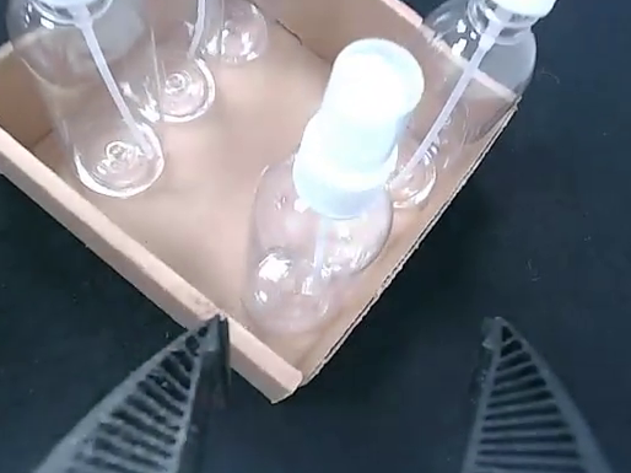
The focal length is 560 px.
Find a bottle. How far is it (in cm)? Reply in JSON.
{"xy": [80, 35], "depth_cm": 15.7}
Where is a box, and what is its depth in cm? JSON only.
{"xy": [176, 238], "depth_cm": 23.3}
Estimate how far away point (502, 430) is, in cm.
9.0
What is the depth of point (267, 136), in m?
0.256
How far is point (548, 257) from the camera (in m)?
0.252
